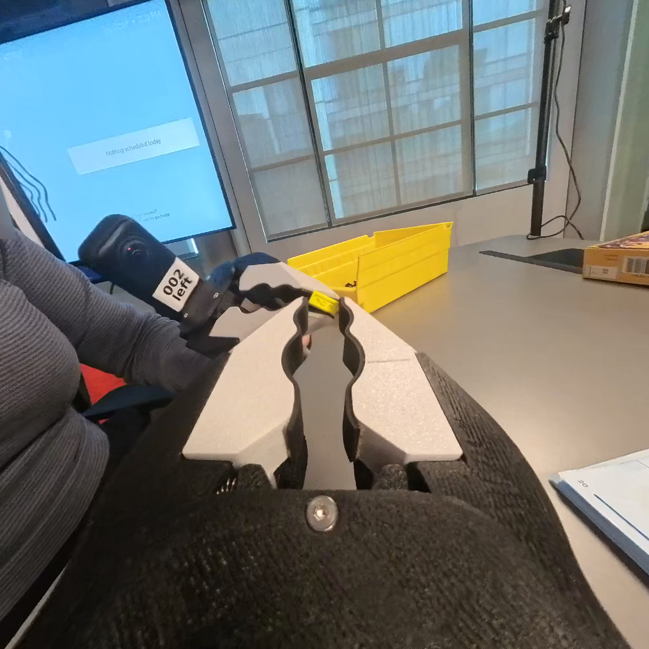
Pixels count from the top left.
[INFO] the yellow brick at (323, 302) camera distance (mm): 147
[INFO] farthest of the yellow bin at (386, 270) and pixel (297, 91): pixel (297, 91)
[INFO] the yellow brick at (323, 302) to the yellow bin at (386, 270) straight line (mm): 336
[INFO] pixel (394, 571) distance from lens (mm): 43
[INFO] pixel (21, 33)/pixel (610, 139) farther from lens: pixel (610, 139)
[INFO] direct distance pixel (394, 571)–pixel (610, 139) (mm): 3729
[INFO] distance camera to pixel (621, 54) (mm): 2149
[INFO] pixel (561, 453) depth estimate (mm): 169
